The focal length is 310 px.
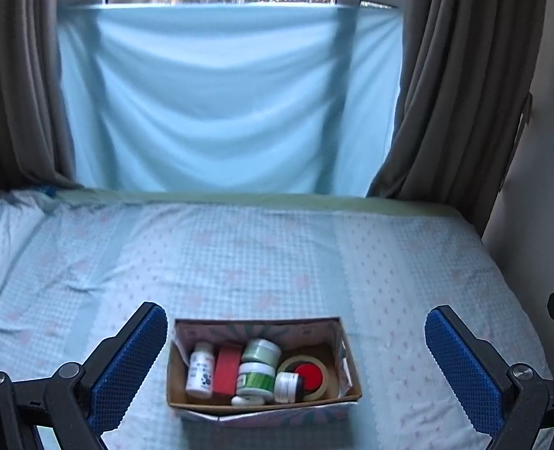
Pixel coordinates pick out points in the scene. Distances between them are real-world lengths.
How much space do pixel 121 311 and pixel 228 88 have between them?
77.6 centimetres

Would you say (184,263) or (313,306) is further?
(184,263)

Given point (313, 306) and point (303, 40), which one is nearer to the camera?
point (313, 306)

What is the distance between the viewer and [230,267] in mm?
746

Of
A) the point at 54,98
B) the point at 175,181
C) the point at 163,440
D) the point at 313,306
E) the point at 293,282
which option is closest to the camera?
the point at 163,440

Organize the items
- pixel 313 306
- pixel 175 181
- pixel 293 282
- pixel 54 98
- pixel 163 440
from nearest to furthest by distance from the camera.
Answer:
pixel 163 440, pixel 313 306, pixel 293 282, pixel 54 98, pixel 175 181

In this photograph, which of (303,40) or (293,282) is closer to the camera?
(293,282)

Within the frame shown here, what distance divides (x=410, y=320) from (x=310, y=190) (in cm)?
72.0

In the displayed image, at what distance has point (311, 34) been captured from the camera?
0.863 metres

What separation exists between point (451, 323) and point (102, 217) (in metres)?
0.984

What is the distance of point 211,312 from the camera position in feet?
2.109

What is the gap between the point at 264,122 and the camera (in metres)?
1.052

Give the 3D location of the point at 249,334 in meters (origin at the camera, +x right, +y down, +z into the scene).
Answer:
(-0.054, 0.206, 0.550)

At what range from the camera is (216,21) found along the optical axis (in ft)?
2.733

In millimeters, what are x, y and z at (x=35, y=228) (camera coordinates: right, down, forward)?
(-796, 16, 777)

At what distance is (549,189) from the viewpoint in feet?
2.198

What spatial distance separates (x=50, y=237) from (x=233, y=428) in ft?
2.553

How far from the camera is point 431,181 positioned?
0.965 meters

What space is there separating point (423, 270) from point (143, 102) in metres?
1.084

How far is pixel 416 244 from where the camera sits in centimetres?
82.5

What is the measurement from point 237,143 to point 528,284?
1.152 m

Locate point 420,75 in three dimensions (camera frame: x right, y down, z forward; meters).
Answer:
(0.408, -0.432, 0.741)

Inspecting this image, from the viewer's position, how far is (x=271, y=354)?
1.698ft
